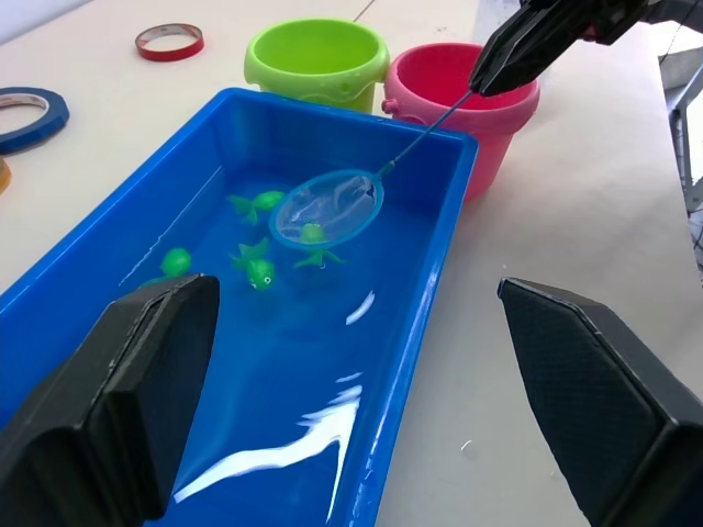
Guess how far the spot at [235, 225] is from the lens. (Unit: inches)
Around 11.6 inches

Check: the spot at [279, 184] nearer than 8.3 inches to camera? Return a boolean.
False

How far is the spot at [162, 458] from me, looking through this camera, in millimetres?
Around 64 millimetres

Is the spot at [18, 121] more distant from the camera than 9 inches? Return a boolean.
True

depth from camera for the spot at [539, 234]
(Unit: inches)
Around 12.1 inches

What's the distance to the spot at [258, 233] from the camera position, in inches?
Around 11.4 inches

